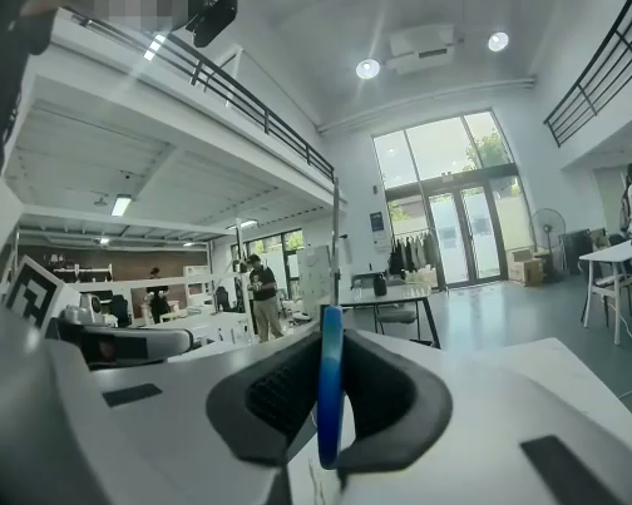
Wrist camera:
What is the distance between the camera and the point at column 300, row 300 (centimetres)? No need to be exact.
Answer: That's 528 cm.
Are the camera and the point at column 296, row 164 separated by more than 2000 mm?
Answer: yes
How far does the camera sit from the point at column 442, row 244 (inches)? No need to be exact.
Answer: 151 in, roughly.
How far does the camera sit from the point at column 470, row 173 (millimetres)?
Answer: About 3407 mm.
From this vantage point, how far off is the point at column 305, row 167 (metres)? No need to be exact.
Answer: Approximately 2.97 m.
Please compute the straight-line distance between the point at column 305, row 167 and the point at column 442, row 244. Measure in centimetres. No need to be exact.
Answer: Approximately 347 cm.
